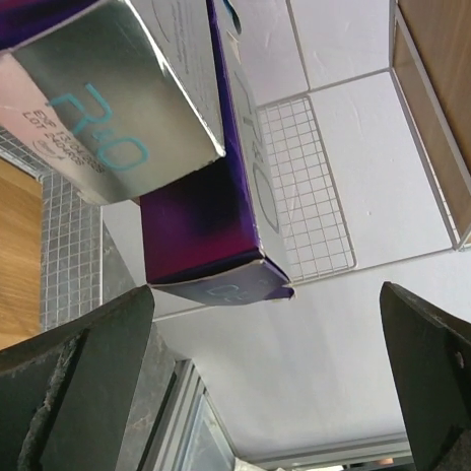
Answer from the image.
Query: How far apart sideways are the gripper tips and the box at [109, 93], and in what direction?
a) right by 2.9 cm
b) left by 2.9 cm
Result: b) left by 2.9 cm
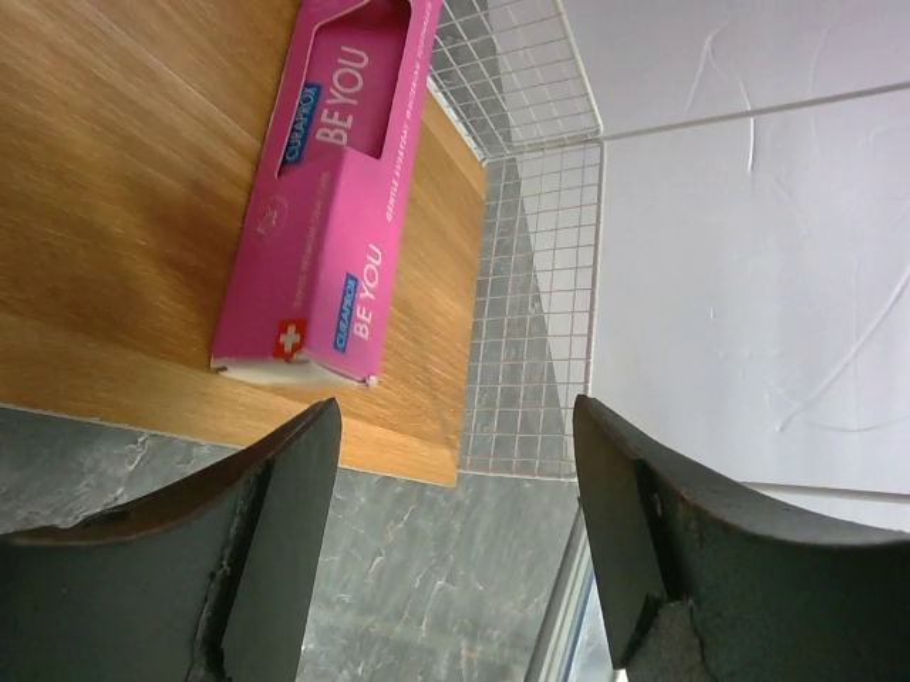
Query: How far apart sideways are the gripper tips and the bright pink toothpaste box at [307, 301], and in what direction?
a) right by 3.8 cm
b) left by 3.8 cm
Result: b) left by 3.8 cm
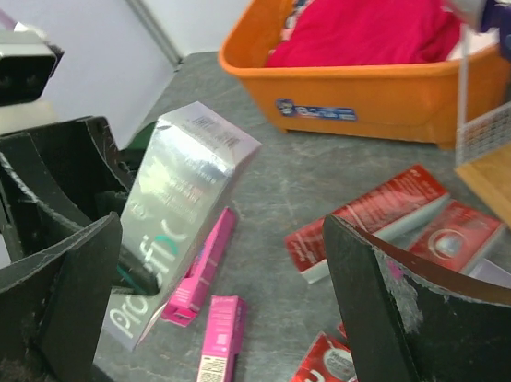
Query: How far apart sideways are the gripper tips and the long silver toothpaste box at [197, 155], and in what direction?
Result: Left by 1.1 cm.
